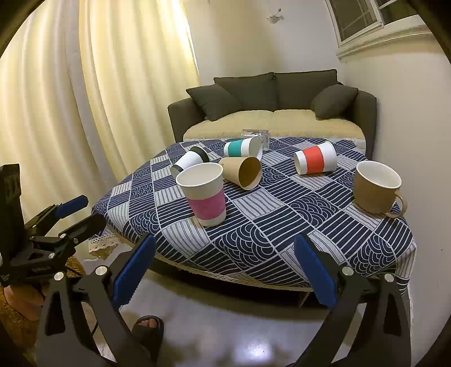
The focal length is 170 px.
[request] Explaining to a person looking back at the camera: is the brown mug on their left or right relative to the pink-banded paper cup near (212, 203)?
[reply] Left
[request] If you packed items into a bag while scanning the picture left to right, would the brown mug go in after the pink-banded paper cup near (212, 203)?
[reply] Yes
